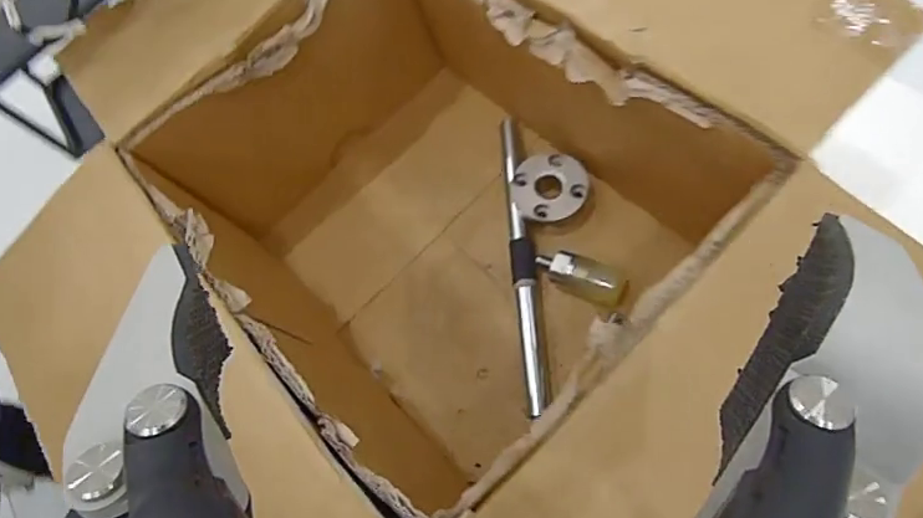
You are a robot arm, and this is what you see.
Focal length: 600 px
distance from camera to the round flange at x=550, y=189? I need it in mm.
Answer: 448 millimeters
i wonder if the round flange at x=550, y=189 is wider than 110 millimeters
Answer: No
